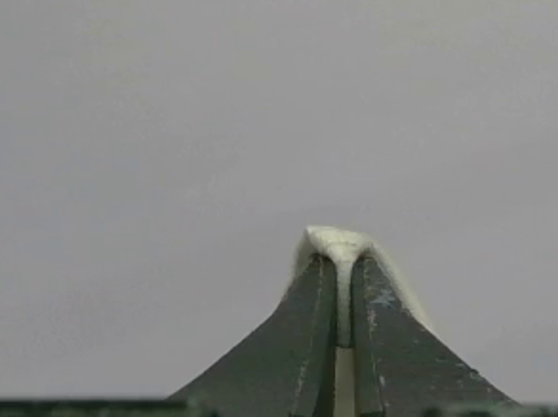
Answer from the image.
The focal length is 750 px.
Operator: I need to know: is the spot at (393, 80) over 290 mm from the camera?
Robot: Yes
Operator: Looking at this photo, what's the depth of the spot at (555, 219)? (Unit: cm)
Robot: 55.5 cm
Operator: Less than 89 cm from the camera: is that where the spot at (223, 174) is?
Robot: Yes
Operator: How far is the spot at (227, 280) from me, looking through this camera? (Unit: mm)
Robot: 570 mm
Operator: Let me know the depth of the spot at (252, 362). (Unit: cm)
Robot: 9.2 cm
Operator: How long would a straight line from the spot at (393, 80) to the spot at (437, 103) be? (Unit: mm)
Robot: 37 mm
